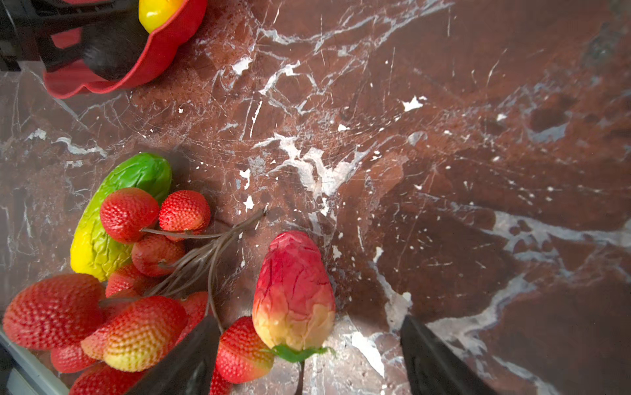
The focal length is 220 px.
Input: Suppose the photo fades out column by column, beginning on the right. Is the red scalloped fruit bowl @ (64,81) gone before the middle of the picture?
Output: no
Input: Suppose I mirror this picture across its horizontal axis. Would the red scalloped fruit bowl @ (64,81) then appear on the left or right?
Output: left
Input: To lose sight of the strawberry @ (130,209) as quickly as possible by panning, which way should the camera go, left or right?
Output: right
